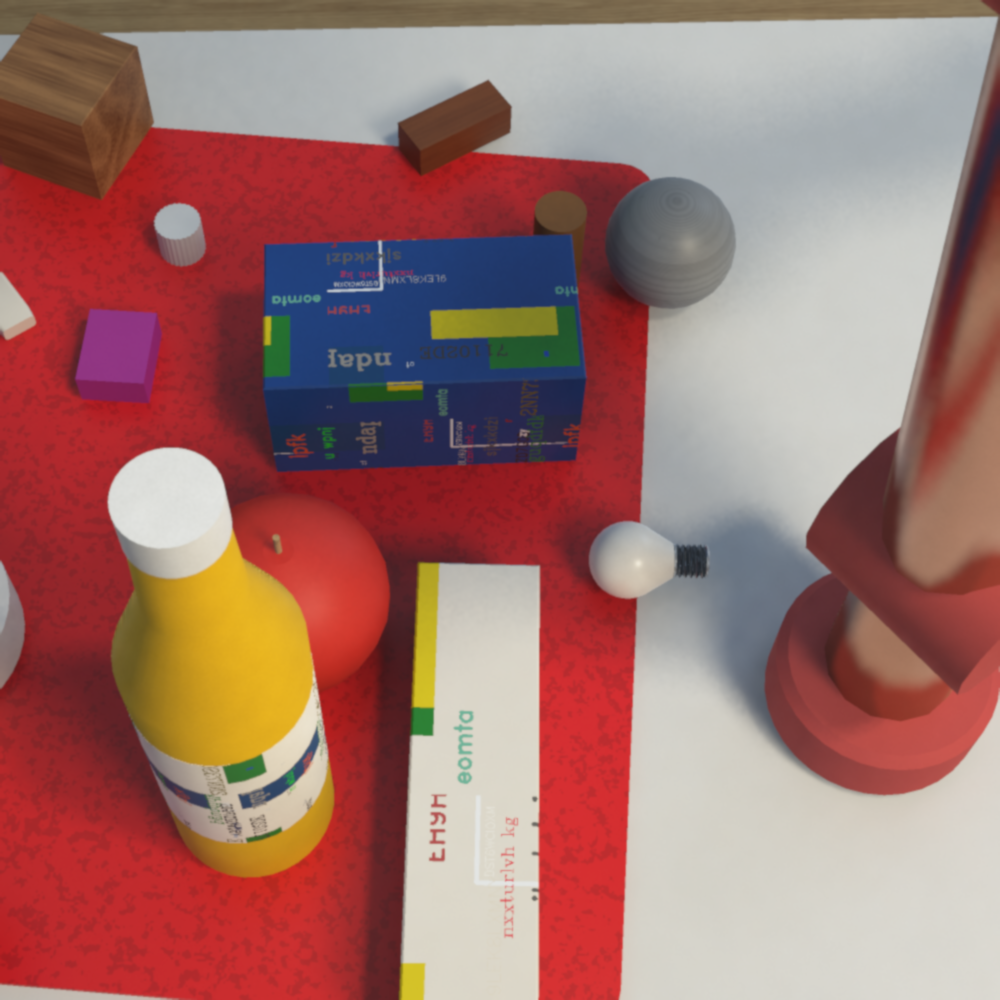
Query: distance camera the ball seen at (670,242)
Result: 714 mm
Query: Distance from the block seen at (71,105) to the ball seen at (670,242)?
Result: 267 mm
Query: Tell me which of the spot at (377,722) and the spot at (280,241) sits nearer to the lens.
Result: the spot at (377,722)
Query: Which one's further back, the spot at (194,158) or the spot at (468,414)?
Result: the spot at (194,158)
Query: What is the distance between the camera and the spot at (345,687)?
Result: 666 mm
